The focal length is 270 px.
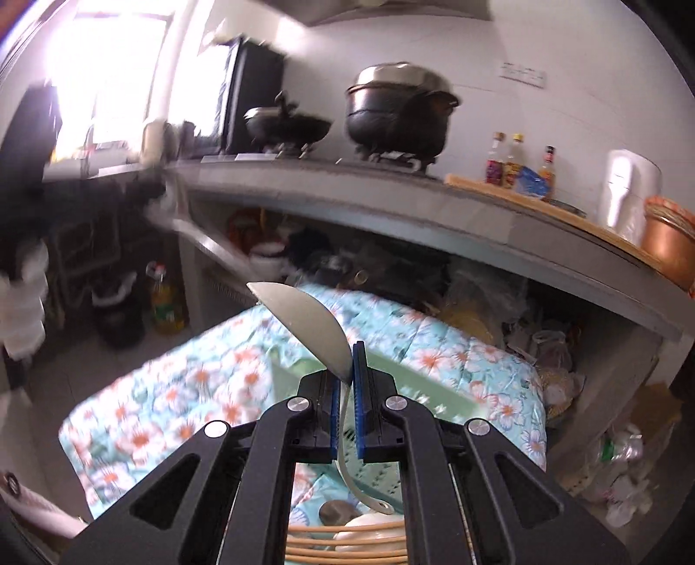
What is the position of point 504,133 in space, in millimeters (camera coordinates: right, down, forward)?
(543, -522, 679)

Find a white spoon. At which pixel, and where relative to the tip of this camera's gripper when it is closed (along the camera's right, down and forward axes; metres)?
(311,324), offset (-0.014, -0.022, -0.028)

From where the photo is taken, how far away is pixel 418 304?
27.91 inches

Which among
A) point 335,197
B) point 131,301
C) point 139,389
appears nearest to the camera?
point 139,389

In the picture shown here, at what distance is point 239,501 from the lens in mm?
40

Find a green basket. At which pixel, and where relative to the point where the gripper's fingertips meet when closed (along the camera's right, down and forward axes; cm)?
(443, 397), offset (8.5, 6.0, 8.0)

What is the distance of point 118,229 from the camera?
36.51 inches

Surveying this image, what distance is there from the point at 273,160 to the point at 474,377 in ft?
1.949

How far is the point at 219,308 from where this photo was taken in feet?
3.566

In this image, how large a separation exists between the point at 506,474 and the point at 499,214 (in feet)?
1.326

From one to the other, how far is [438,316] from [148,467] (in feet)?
2.216

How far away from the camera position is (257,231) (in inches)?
42.74

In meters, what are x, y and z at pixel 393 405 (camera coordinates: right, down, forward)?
(0.016, 0.038, 0.078)

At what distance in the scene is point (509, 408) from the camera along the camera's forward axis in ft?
1.049

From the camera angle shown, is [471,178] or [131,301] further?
[131,301]

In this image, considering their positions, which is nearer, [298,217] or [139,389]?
[139,389]

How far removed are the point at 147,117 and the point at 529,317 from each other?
7.063 feet

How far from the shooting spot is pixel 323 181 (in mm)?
490

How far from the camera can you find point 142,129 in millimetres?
953
